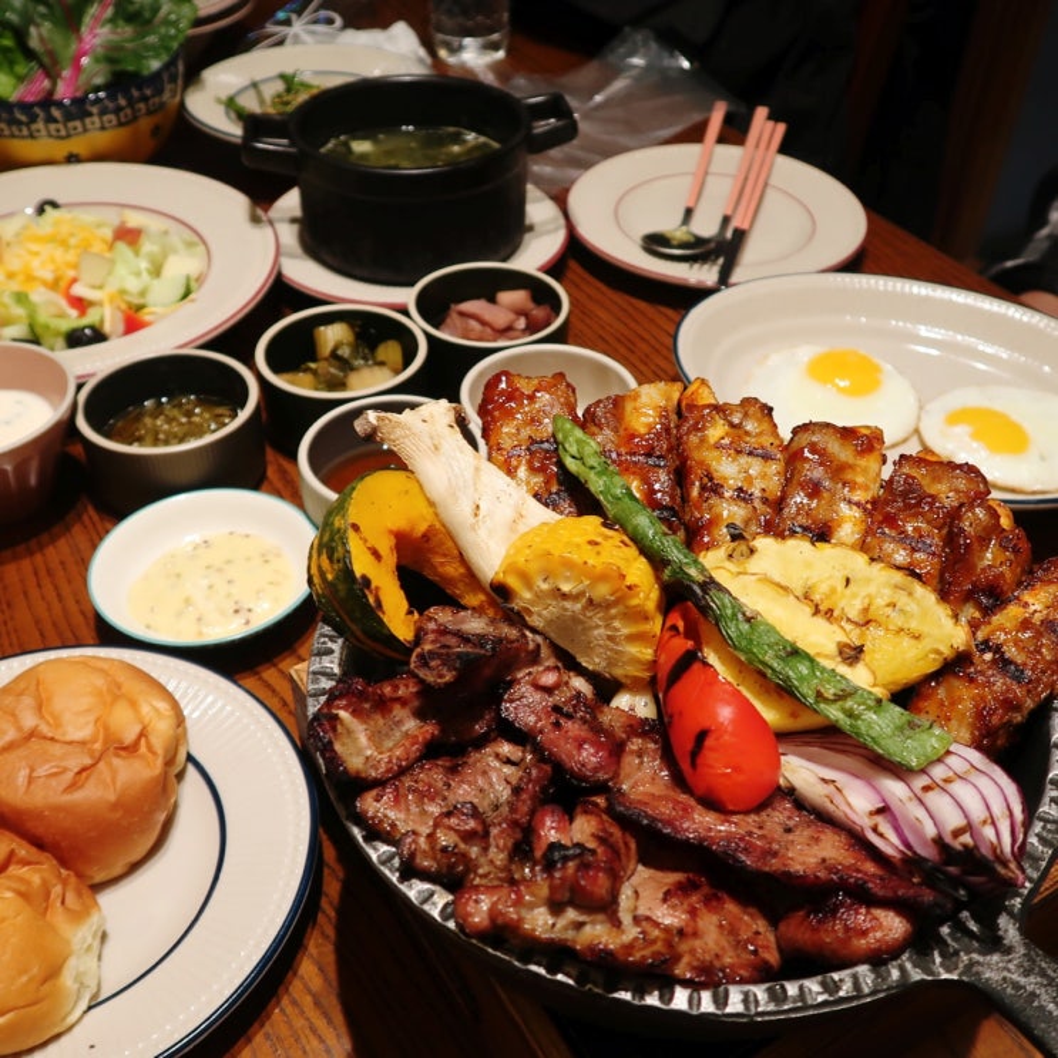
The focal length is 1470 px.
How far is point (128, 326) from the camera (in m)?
0.744
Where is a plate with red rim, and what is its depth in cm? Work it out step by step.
Pixel: (658, 195)
Opposite edges: (567, 201), (866, 227)
Apparent size = √((866 - 567)² + (227 - 201)²) = 300 px
Actual size ≈ 17.5 cm
Distance from the camera = focal length · actual size / apparent size = 1470 · 17.5 / 300 = 85.8 cm
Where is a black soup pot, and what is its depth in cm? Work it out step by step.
Pixel: (416, 197)
Opposite edges: (245, 163), (575, 134)
Apparent size = √((575 - 245)² + (163 - 134)²) = 331 px
Actual size ≈ 17.4 cm
Distance from the camera = focal length · actual size / apparent size = 1470 · 17.4 / 331 = 77.3 cm
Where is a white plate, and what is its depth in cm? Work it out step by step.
Pixel: (396, 298)
Opposite edges: (279, 266), (567, 238)
Apparent size = √((567 - 279)² + (266 - 238)²) = 289 px
Actual size ≈ 15.9 cm
Distance from the camera = focal length · actual size / apparent size = 1470 · 15.9 / 289 = 80.9 cm
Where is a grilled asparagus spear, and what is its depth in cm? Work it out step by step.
Pixel: (748, 621)
Opposite edges: (554, 430), (922, 766)
Apparent size = √((922 - 554)² + (766 - 430)²) = 498 px
Actual size ≈ 15.3 cm
Distance from the camera = focal length · actual size / apparent size = 1470 · 15.3 / 498 = 45.2 cm
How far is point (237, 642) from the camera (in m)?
0.598
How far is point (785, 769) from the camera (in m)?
0.452
